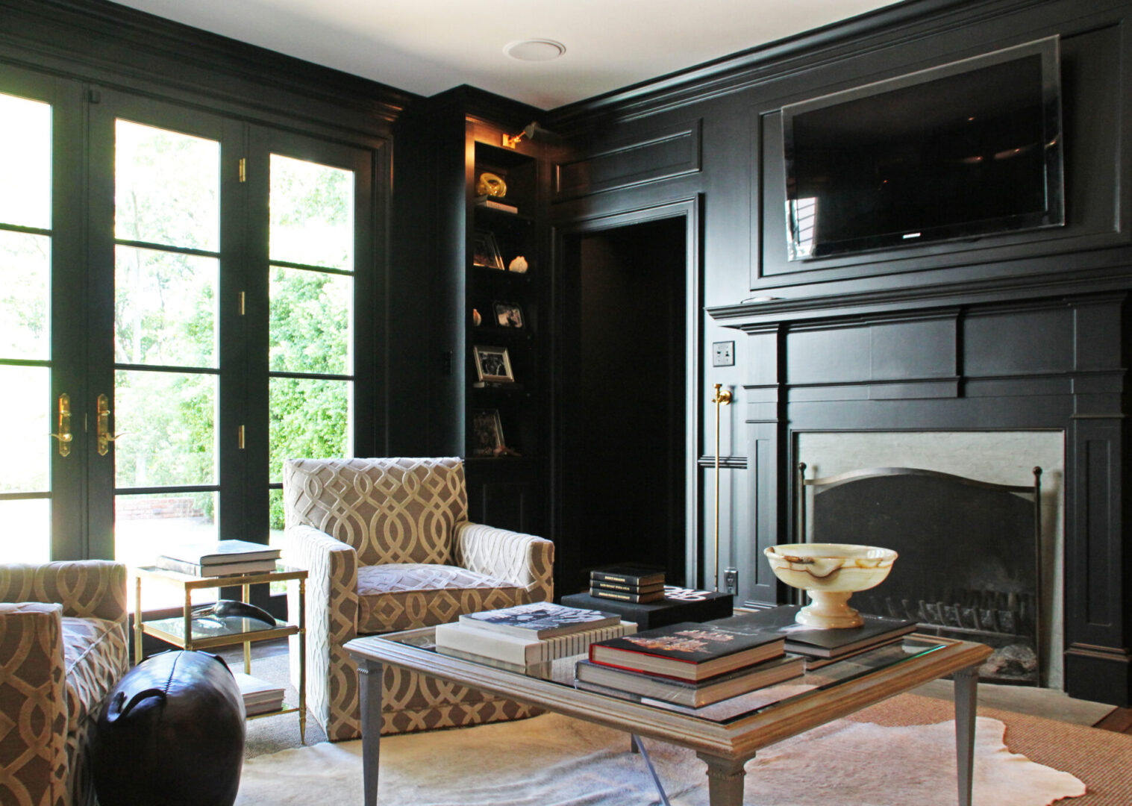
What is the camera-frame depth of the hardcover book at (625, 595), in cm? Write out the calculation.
Edge pixels: (589, 593), (664, 594)
Real size across the line of sight ≈ 17.1 cm
Apparent size = √((664 - 589)² + (594 - 593)²) = 75 px
Focal length ≈ 920 px
Depth = focal length · real size / apparent size = 920 · 17.1 / 75 = 209.8 cm
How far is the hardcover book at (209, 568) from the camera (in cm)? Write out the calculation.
Edge pixels: (156, 565), (275, 568)
Real size across the line of sight ≈ 34.2 cm
Apparent size = √((275 - 156)² + (568 - 565)²) = 119 px
Depth = focal length · real size / apparent size = 920 · 34.2 / 119 = 264.4 cm
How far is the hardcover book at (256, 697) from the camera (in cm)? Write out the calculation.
Edge pixels: (240, 690), (285, 690)
Real size across the line of sight ≈ 12.8 cm
Apparent size = 285 - 240 = 45 px
Depth = focal length · real size / apparent size = 920 · 12.8 / 45 = 261.7 cm
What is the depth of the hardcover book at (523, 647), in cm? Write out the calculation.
Edge pixels: (434, 632), (636, 632)
Real size across the line of sight ≈ 35.8 cm
Apparent size = 636 - 434 = 202 px
Depth = focal length · real size / apparent size = 920 · 35.8 / 202 = 163.0 cm
